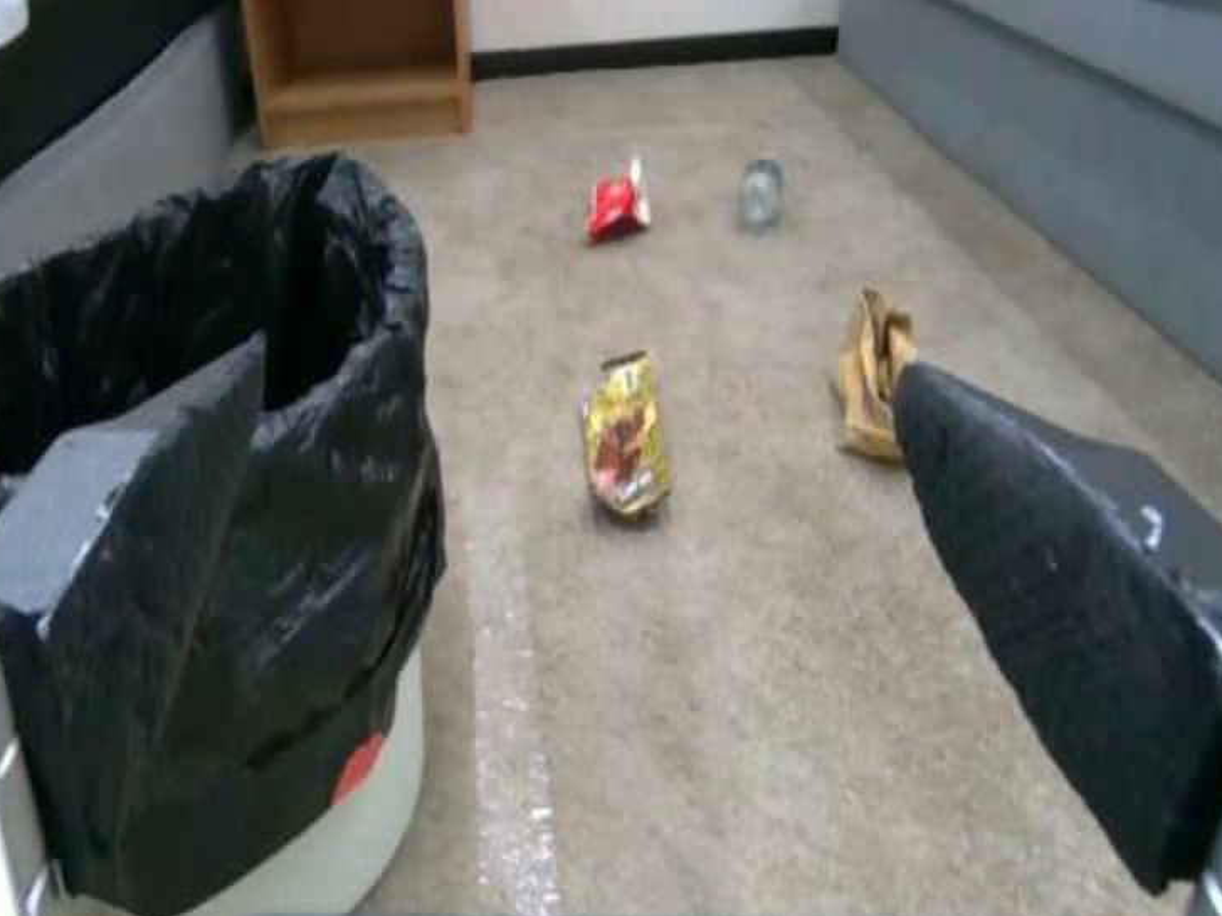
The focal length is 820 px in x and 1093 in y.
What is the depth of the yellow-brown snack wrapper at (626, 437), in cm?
76.7
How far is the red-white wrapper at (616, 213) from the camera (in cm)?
109.8
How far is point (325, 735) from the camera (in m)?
0.372
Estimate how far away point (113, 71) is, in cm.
113.3
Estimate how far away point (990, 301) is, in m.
0.967
